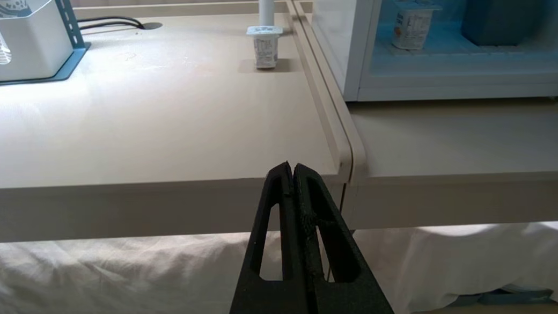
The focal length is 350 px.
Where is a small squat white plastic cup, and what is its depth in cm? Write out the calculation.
Pixel: (265, 34)
Opposite edges: (265, 26), (265, 68)
Size in pixels = 68 - 26 = 42 px
Physical size ≈ 7.0 cm
Distance = focal length × physical size / size in pixels = 350 × 7.0 / 42 = 58.3 cm
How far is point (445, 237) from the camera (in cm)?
67.5
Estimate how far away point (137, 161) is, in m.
0.431
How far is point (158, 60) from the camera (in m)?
0.677
